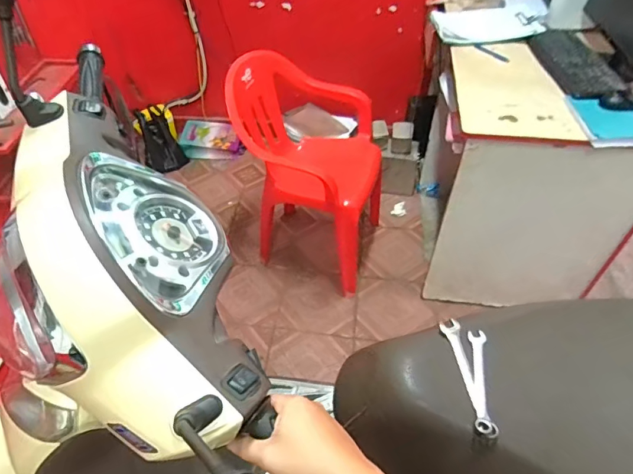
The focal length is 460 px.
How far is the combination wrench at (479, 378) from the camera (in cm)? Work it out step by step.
Edge pixels: (474, 334), (488, 438)
Actual size across the view ≈ 13.8 cm
Apparent size = √((488 − 474)² + (438 − 334)²) = 105 px
Depth = focal length × actual size ÷ apparent size = 460 × 13.8 ÷ 105 = 60.5 cm
